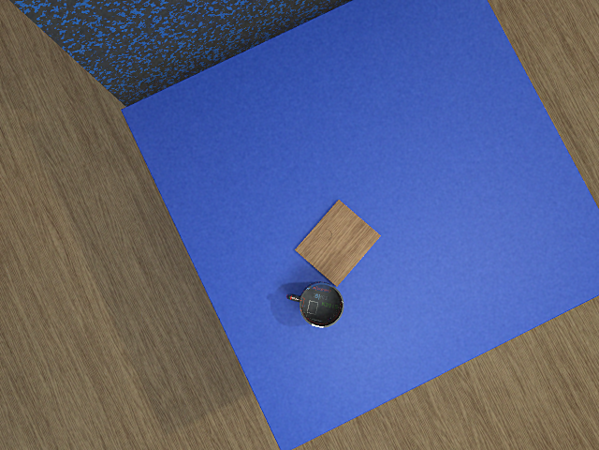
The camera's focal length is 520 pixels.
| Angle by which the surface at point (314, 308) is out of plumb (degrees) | 90 |
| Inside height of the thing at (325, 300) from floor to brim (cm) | 9.3 |
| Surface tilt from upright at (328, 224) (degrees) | 89 |
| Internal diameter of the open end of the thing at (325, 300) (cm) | 7.7 |
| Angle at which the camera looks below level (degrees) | 86 |
